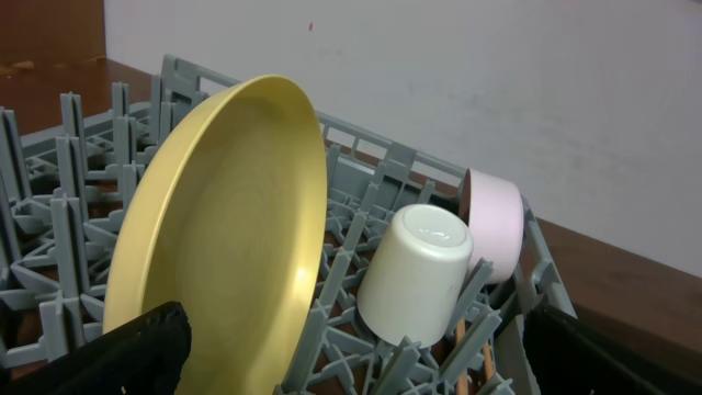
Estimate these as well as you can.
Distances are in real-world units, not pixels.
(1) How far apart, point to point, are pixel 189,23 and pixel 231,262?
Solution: 531 mm
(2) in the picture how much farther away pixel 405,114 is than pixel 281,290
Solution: 318 mm
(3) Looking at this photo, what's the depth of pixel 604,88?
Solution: 508 mm
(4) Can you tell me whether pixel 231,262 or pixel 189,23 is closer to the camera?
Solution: pixel 231,262
